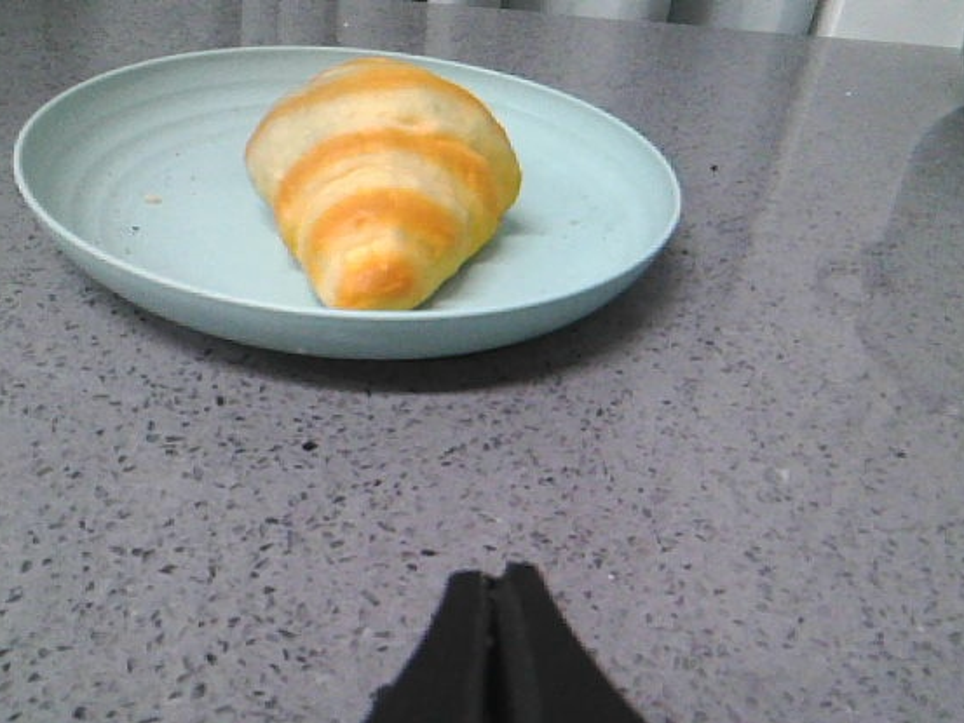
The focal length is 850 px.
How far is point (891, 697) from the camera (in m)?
0.16
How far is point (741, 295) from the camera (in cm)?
28.0
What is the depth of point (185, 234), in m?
0.27
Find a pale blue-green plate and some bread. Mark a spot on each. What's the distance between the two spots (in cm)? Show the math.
Pale blue-green plate: at (133, 157), depth ≈ 29.3 cm
Bread: at (384, 180), depth ≈ 23.3 cm
Gap across the image ≈ 9.6 cm
Depth gap = 29.3 - 23.3 = 6.0 cm
Straight-line distance = √(gap across the image² + depth gap²) = √(9.6² + 6.0²) = 11.3 cm
